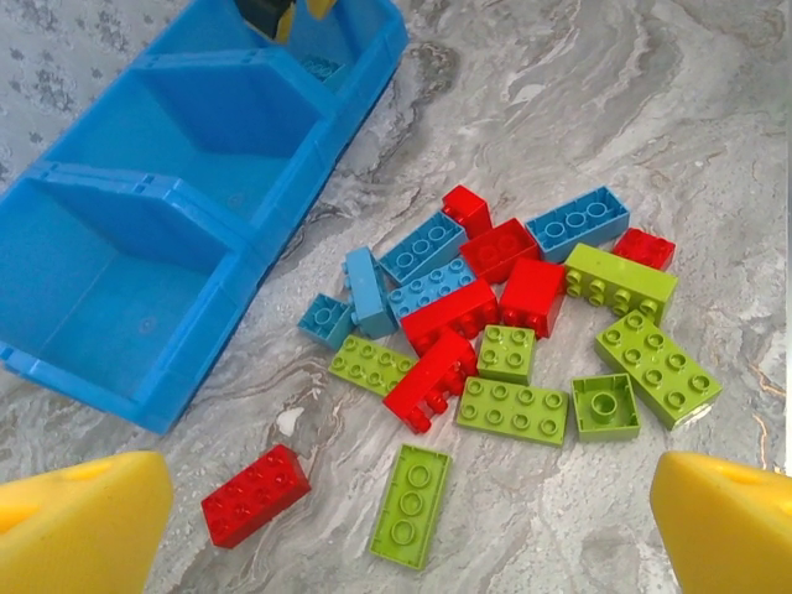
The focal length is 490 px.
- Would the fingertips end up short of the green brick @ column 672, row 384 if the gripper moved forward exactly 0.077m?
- Yes
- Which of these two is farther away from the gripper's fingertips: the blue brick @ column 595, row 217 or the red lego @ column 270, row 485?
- The blue brick
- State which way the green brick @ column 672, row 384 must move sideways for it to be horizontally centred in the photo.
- Left
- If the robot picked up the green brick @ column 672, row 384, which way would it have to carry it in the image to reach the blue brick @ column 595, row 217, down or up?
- Up
